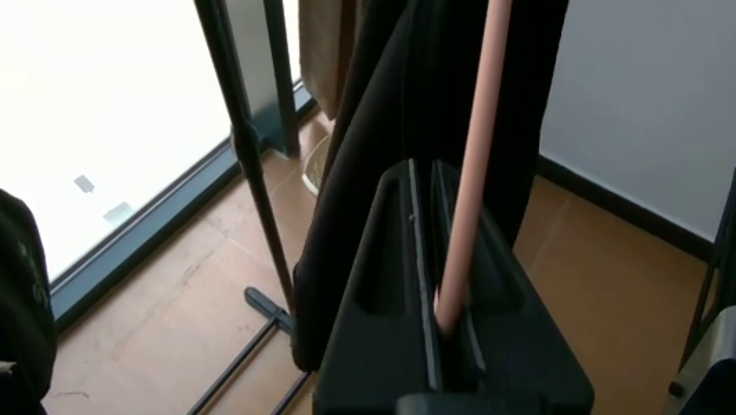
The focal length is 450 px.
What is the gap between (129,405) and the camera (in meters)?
1.166

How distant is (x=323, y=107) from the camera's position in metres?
1.653

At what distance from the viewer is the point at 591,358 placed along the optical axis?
1250mm

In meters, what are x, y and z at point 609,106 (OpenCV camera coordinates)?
(0.712, -0.299, 1.284)

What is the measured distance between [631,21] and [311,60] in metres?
0.941

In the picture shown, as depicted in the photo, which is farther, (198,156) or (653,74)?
(198,156)

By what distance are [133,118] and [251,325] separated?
721 mm

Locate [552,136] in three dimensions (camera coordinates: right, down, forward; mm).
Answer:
(621, -239, 1482)

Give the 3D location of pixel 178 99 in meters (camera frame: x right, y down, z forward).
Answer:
(-0.610, -0.351, 1.482)

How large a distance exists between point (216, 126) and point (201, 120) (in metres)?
0.060

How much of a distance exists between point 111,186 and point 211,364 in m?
0.657

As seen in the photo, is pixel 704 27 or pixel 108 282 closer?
pixel 704 27

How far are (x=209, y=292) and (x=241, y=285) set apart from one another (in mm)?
90

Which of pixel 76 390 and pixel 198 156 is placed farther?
pixel 198 156

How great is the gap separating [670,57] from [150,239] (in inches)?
59.64

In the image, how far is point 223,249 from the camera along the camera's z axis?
1.421m

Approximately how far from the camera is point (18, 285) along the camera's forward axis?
1.890 feet

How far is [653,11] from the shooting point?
103.6 centimetres

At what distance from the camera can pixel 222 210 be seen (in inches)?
59.04

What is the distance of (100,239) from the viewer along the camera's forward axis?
136.5cm

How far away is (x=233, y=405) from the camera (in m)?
1.170
